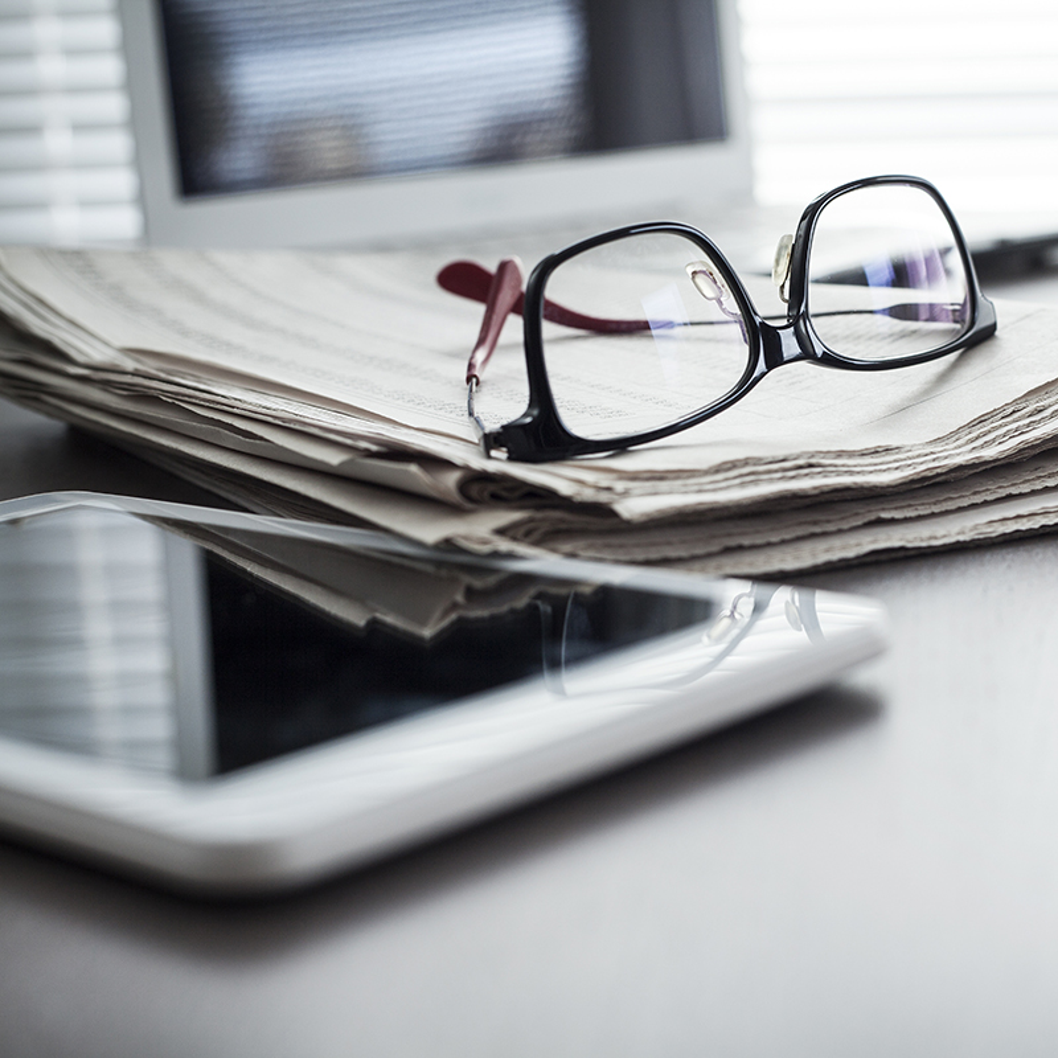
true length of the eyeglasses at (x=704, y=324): 5.4 inches.
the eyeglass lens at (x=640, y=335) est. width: 2.0 inches.
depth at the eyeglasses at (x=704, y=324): 22.0 inches.
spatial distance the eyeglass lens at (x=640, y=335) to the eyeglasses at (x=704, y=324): 2.0 inches.
